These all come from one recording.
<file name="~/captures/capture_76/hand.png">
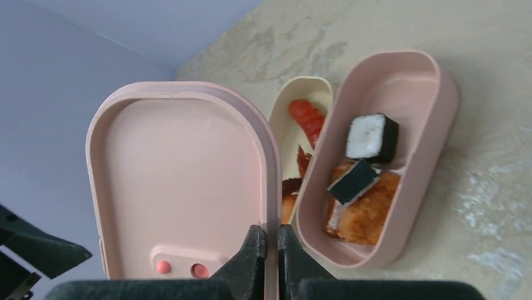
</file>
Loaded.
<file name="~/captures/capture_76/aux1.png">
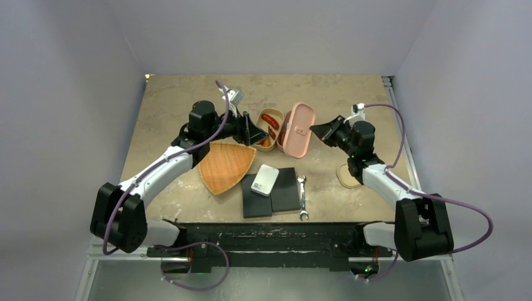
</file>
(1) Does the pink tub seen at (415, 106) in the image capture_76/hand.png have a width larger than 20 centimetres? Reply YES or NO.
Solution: NO.
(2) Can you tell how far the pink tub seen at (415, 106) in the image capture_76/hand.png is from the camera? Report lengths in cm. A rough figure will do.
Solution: The pink tub seen at (415, 106) in the image capture_76/hand.png sits 29 centimetres from the camera.
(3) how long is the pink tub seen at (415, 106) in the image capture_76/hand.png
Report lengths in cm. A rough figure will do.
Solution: The span of the pink tub seen at (415, 106) in the image capture_76/hand.png along its longest direction is 19 centimetres.
